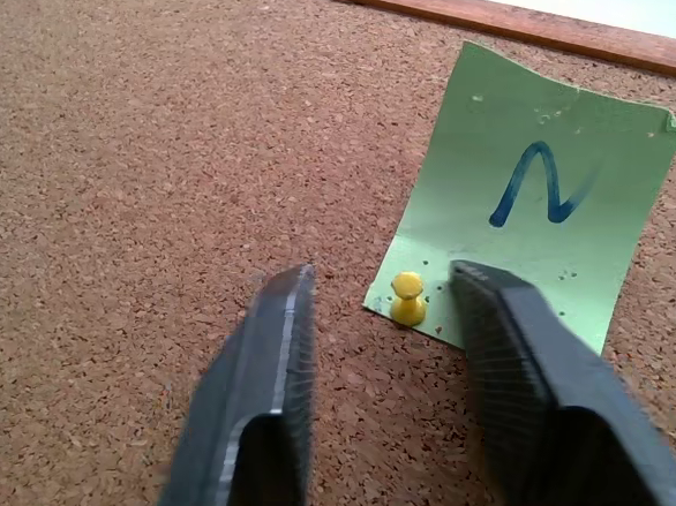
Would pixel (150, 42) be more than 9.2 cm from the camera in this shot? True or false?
True.

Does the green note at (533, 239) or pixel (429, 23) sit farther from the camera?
Pixel (429, 23).

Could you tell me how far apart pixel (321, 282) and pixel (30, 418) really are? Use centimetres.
About 6.8 cm.

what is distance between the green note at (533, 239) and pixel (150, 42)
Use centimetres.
About 16.2 cm.

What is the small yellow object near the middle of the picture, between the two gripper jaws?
It is a yellow pushpin.

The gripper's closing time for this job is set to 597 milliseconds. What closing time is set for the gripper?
The gripper's closing time is set to 597 milliseconds.

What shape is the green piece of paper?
Four-sided, roughly square

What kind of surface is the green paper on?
The green paper is on a brown cork board.

